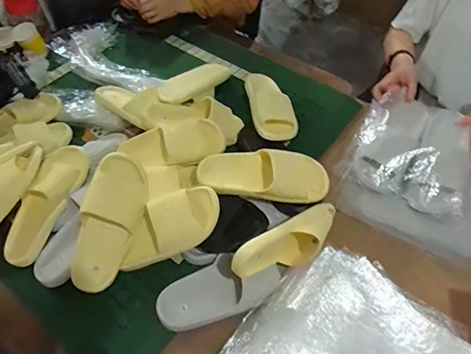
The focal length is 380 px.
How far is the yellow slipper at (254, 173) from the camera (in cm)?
73.1
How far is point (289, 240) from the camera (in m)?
0.66
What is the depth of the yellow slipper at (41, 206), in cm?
74.3
